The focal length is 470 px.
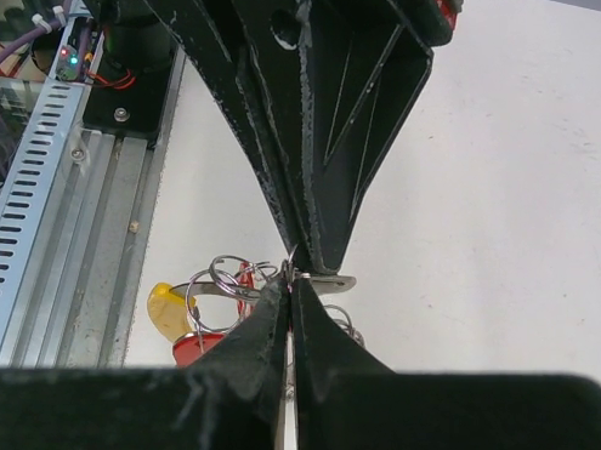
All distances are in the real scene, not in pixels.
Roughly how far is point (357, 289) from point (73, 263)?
0.241m

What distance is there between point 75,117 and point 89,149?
4.0cm

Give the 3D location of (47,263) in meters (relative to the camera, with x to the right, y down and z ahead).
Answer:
(-0.206, 0.032, 0.381)

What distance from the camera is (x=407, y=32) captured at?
14.5 centimetres

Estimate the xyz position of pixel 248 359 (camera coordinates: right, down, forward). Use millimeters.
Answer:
(-9, 24, 83)

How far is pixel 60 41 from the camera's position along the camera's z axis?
0.491 metres

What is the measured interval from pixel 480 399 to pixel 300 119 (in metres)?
0.103

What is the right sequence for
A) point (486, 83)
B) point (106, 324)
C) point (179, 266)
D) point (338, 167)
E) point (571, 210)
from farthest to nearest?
1. point (486, 83)
2. point (571, 210)
3. point (179, 266)
4. point (106, 324)
5. point (338, 167)

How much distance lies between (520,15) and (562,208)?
12.31 inches

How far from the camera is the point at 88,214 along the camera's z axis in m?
0.407

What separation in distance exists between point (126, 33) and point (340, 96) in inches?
14.28

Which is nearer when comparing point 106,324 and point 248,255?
point 106,324

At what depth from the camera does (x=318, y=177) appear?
142mm

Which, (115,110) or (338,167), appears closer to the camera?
(338,167)

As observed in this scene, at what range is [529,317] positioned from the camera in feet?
1.443

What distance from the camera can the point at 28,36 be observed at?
46.6 centimetres

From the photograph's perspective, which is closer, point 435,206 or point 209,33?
point 209,33

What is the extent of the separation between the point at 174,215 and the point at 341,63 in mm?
306

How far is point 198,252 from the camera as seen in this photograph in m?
0.407

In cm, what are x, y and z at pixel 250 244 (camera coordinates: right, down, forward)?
(-4.4, 1.7, 42.0)

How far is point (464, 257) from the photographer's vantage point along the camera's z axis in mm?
456

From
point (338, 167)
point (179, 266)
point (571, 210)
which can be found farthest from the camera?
point (571, 210)

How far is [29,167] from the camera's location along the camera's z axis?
41.7 cm
